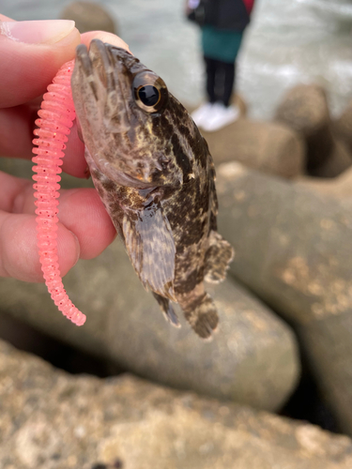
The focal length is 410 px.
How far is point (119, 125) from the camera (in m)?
0.08
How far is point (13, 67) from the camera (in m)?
0.10
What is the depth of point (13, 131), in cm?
11.9
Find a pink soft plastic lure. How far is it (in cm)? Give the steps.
Position in the image: (49, 182)
Opposite edges: (58, 71), (69, 319)
Span in pixels = √((69 − 58)² + (319 − 71)²) = 248 px
True span ≈ 5.2 cm
Depth = focal length × true span / span in pixels = 410 × 5.2 / 248 = 8.6 cm
